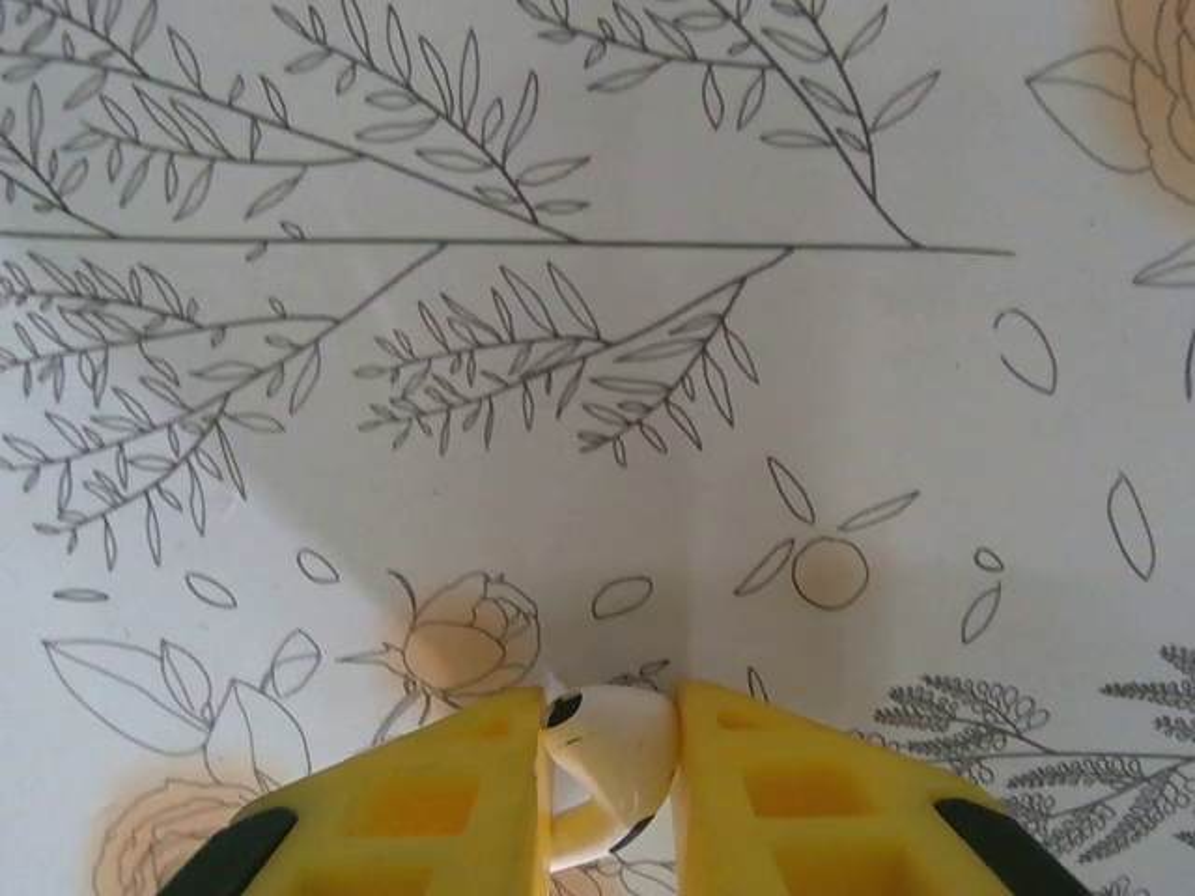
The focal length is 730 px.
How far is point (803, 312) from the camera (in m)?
0.084
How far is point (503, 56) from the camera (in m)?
0.082
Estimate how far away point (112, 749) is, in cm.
10.3
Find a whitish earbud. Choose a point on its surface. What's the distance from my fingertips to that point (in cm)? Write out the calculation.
Where the fingertips would meet: at (612, 725), depth ≈ 9.3 cm
Whitish earbud: at (611, 736), depth ≈ 8.4 cm
Ahead = object depth - fingertip depth = 8.4 - 9.3 = -0.9 cm
Right of the fingertips ≈ 0.0 cm
Down from the fingertips ≈ -0.2 cm
Distance = √(ahead² + right² + down²) = √((-0.9)² + 0.0² + (-0.2)²) = 0.9 cm
